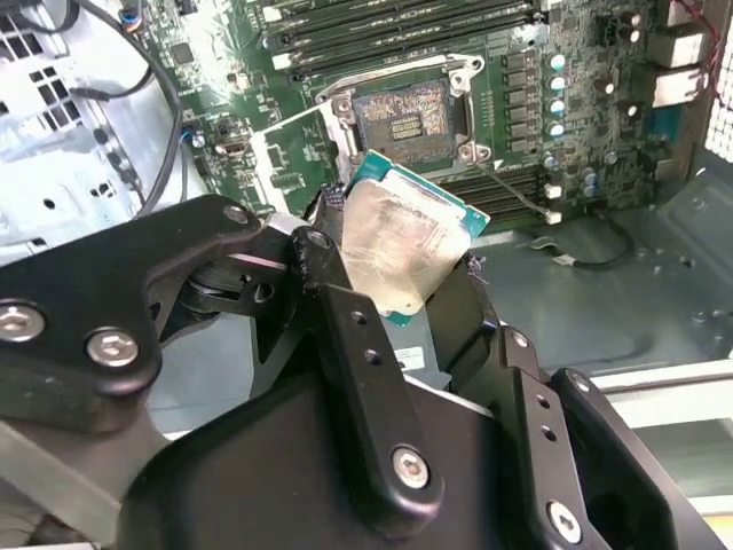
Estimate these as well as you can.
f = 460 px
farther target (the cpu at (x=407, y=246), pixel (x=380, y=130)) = Pixel (x=380, y=130).
